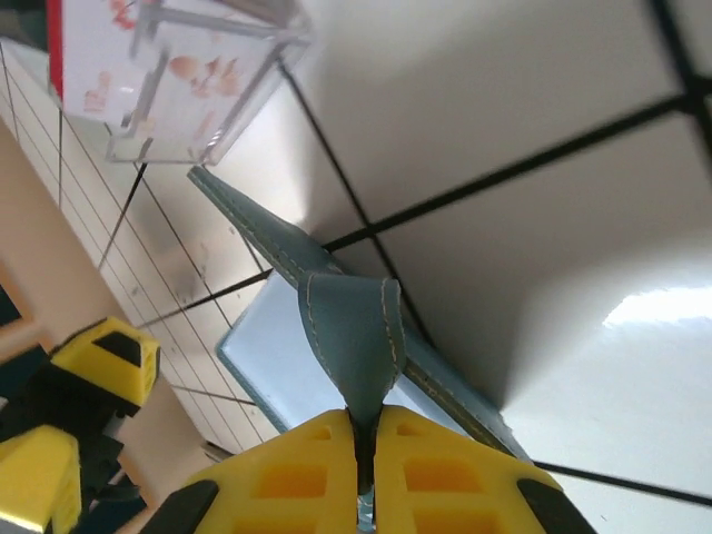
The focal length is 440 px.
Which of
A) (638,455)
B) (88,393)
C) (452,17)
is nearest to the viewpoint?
(452,17)

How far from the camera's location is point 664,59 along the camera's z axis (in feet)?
0.257

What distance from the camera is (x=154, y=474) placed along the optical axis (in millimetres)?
705

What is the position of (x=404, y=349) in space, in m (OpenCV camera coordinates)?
(0.010, 0.016, 0.088)

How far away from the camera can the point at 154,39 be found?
0.132 meters

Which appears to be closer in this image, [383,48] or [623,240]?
[623,240]

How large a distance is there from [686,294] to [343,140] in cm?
10.4

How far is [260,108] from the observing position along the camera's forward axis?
171 millimetres

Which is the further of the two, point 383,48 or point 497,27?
point 383,48

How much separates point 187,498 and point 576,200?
3.84 inches

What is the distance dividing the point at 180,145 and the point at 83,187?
0.327 meters

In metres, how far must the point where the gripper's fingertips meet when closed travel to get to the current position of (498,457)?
0.033

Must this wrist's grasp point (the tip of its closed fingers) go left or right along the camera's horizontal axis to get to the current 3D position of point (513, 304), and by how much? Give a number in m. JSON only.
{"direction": "right", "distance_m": 0.044}

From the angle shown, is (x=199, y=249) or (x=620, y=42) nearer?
(x=620, y=42)

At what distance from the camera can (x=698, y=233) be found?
87mm

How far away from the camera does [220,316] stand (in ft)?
1.090

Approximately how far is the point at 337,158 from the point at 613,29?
3.55 inches

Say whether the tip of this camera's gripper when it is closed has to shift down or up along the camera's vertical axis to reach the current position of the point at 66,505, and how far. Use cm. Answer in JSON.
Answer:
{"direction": "down", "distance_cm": 7.0}

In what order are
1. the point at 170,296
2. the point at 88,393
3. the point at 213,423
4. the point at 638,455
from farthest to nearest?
the point at 213,423
the point at 170,296
the point at 88,393
the point at 638,455

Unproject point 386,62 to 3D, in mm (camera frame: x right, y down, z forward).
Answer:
(9, -57, 120)

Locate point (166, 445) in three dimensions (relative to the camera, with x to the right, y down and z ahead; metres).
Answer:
(-0.312, 0.287, 0.719)

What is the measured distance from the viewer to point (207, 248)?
11.20 inches

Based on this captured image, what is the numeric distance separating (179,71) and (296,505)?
5.62 inches

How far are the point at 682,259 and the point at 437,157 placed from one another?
6.3 centimetres

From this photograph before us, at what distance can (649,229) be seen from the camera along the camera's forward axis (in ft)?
0.306

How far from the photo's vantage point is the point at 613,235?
0.099 m

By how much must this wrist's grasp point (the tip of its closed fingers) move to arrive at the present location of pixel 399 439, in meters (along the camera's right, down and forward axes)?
(0.005, -0.006, -0.018)
